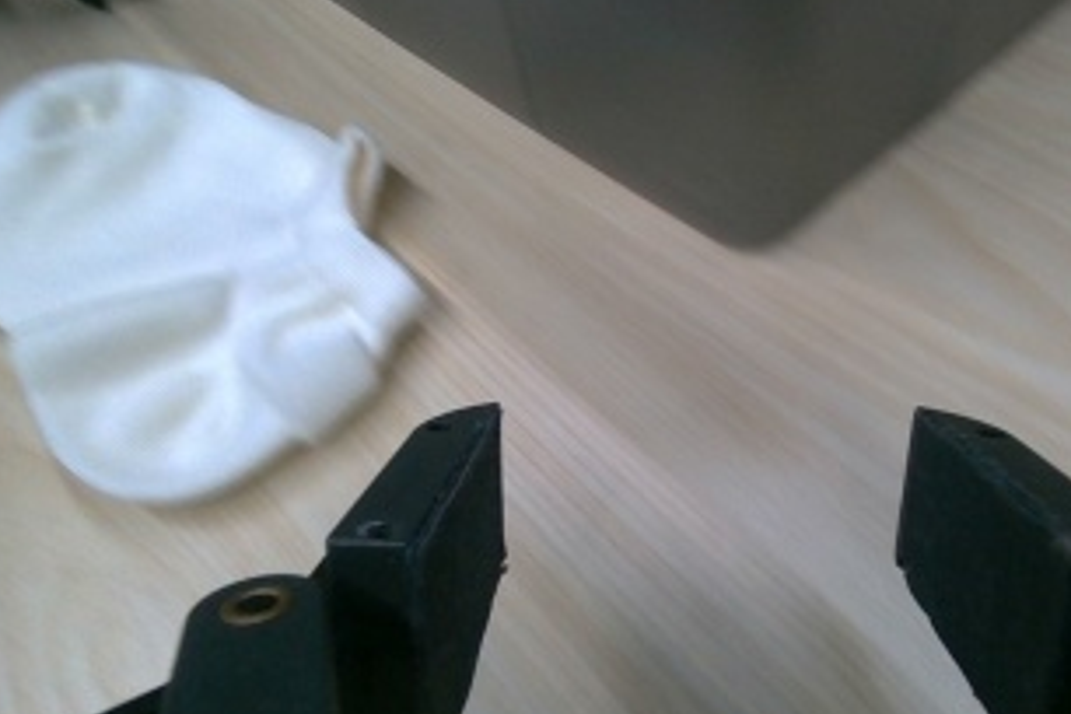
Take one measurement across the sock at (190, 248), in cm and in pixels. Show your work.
Real span ~ 8.7 cm
Edge pixels: (12, 361), (368, 137)
Apparent span = sqrt((368 - 12)**2 + (361 - 137)**2) = 421 px
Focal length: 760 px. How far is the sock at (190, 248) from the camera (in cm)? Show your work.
Distance = focal length * real span / apparent span = 760 * 8.7 / 421 = 15.7 cm
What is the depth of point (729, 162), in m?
0.146
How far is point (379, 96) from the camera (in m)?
0.206
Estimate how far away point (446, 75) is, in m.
0.207
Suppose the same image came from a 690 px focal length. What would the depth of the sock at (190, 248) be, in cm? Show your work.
Distance = focal length * real span / apparent span = 690 * 8.7 / 421 = 14.3 cm
